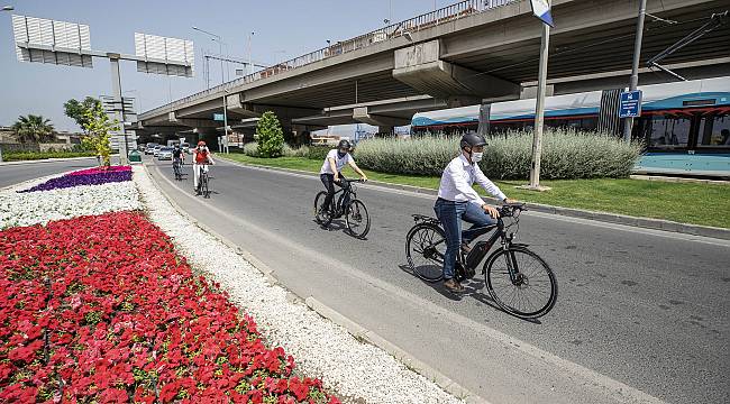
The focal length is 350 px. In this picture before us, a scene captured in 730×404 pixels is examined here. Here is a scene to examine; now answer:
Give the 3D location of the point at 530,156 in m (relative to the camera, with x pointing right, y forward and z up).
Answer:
(6.74, 14.16, 1.85)

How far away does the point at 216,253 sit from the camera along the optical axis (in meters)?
5.66

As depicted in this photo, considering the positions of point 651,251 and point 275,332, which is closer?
point 275,332

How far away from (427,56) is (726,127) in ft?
46.2

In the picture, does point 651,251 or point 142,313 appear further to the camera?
point 651,251

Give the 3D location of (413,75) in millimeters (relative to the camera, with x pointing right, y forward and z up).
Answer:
(3144, 22391, 8132)

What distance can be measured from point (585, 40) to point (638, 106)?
745 centimetres

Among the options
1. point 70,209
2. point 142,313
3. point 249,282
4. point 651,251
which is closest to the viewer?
point 142,313

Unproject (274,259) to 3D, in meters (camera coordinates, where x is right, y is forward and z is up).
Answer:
(-1.46, 5.64, -0.94)

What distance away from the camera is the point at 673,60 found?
2206cm

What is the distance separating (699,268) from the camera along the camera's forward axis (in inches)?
194

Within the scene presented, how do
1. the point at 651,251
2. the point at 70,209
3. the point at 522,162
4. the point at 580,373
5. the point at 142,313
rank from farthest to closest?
the point at 522,162, the point at 70,209, the point at 651,251, the point at 142,313, the point at 580,373

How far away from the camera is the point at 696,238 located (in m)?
6.56

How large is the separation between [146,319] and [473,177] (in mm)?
3673

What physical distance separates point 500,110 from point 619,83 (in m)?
16.4

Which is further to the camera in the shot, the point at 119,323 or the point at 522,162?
the point at 522,162

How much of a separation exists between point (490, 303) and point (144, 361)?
3428 mm

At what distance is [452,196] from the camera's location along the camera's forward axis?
4004 mm

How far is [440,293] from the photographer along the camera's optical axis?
4.33 metres

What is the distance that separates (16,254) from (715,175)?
21122 millimetres

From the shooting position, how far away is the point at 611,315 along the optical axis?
369 cm

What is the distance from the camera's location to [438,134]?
21875mm

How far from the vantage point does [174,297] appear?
12.1 ft
